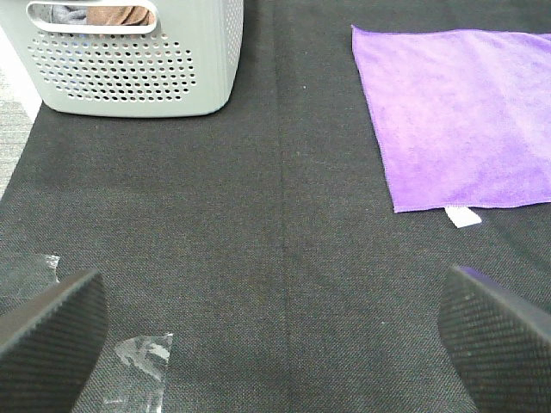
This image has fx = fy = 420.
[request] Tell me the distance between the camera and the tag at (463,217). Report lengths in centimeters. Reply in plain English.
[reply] I'd say 40.4 centimeters.
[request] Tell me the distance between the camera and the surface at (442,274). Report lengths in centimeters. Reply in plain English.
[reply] I'd say 36.5 centimeters.
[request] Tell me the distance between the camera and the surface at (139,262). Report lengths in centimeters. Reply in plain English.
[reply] I'd say 36.9 centimeters.
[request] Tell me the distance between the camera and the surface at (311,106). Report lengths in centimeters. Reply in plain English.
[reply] I'd say 50.1 centimeters.
